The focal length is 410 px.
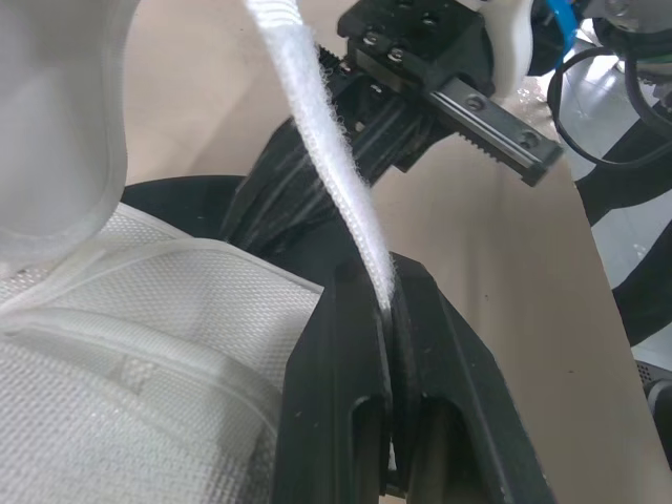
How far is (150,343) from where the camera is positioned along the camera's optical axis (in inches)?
3.35

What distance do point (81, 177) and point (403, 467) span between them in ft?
0.27

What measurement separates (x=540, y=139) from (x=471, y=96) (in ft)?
0.08

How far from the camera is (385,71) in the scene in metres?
0.13

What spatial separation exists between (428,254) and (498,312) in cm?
4.5

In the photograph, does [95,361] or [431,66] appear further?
[431,66]

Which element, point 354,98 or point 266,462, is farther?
point 354,98

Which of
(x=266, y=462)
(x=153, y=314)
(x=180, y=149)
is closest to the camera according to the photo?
(x=266, y=462)

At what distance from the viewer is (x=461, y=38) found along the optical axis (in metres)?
0.12

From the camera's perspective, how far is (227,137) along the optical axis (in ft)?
0.68

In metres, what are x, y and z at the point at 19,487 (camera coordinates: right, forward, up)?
(-0.048, 0.062, -0.036)

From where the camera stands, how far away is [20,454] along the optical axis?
0.211 feet

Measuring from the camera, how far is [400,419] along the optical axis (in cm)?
6.2

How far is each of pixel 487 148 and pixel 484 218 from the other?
0.12m

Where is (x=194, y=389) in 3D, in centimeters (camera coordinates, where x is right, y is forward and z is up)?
(-2.7, 7.7, -2.6)

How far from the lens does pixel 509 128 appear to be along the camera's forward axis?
122mm

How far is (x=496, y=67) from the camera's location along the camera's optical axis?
0.14 m

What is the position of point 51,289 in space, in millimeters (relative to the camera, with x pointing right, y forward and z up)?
(-66, 94, -9)

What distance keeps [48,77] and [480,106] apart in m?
0.11

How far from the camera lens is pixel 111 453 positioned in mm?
66

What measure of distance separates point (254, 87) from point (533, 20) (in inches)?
5.78

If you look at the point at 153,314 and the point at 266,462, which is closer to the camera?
the point at 266,462

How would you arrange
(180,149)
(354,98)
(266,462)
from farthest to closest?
(180,149)
(354,98)
(266,462)
